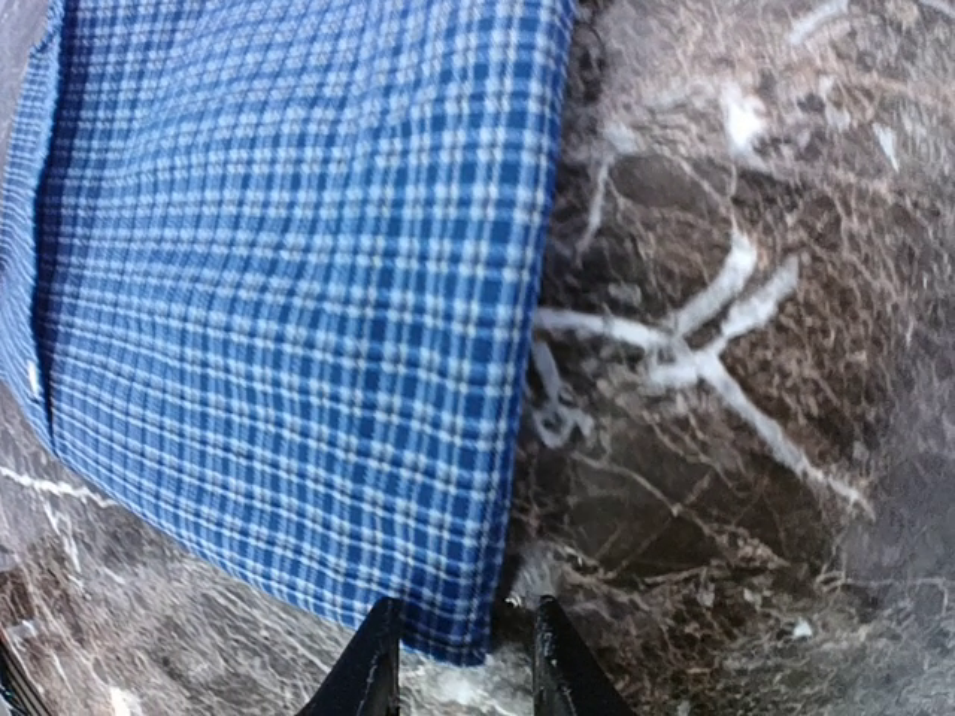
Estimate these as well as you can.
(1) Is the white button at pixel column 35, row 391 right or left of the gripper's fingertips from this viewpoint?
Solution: Left.
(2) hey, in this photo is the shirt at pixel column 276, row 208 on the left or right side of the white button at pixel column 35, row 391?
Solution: Right.
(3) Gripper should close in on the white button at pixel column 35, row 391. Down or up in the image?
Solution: Up.
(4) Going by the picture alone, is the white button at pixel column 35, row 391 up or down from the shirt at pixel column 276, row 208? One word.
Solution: Down.
